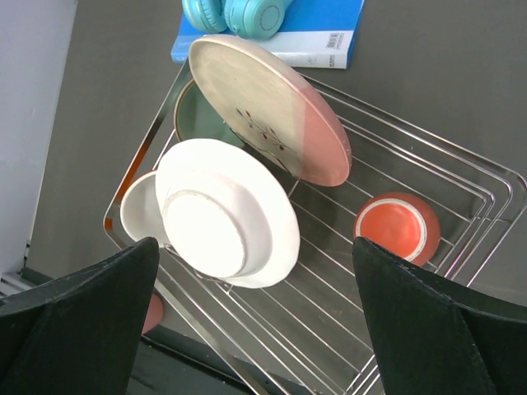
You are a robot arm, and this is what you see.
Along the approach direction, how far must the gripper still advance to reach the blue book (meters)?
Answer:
0.386
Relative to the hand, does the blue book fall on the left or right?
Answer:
right
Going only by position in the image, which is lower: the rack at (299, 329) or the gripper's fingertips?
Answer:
the rack at (299, 329)
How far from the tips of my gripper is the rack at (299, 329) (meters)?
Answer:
0.324
